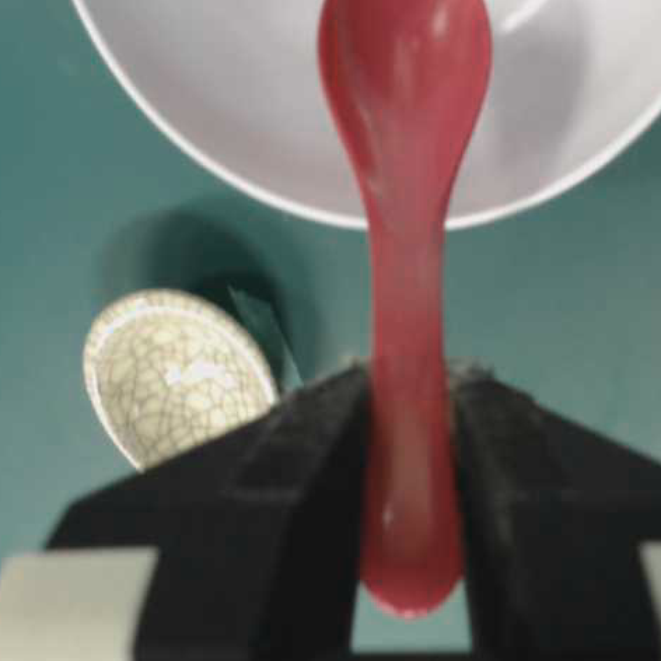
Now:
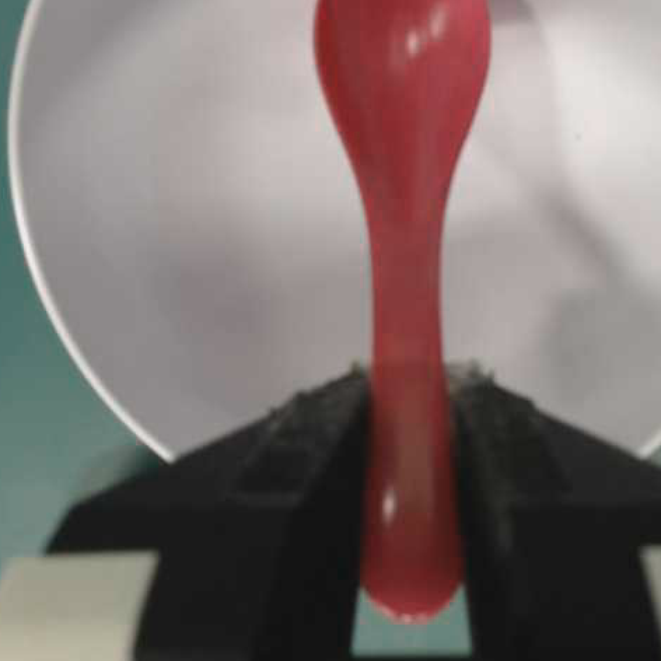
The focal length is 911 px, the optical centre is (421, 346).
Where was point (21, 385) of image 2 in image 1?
[48, 152]
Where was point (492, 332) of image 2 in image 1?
[502, 44]
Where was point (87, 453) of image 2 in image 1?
[115, 220]
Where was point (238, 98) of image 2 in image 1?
out of view
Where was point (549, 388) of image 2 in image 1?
[559, 82]
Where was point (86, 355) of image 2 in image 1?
[111, 40]
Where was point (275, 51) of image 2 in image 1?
out of view
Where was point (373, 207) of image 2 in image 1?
moved
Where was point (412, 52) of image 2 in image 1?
out of view
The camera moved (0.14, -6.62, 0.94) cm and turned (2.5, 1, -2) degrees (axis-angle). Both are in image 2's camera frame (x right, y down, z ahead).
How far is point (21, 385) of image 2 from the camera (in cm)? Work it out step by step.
Match in image 1: (48, 152)
Lens distortion: small
With the camera's turn undone = (48, 152) rotated by (-2.5, -1, 2) degrees = (39, 179)
Parallax in y = 179 − 385 = -206 px
Pixels from centre = 179 − 346 = -167 px
Depth = (focal length × move down − pixels from centre × move ahead) ÷ parallax = (911 × (-6.62) − (-167) × 0.94) ÷ (-206) = (-6030.82 − (-156.98)) ÷ (-206) = -5873.84 ÷ (-206) = 28.5 cm
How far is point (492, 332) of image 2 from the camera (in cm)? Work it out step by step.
Match in image 1: (502, 44)
Lens distortion: small
With the camera's turn undone = (502, 44) rotated by (-2.5, -1, 2) degrees = (495, 91)
Parallax in y = 91 − 332 = -241 px
Pixels from centre = 91 − 346 = -255 px
Depth = (focal length × move down − pixels from centre × move ahead) ÷ parallax = (911 × (-6.62) − (-255) × 0.94) ÷ (-241) = (-6030.82 − (-239.7)) ÷ (-241) = -5791.12 ÷ (-241) = 24.0 cm
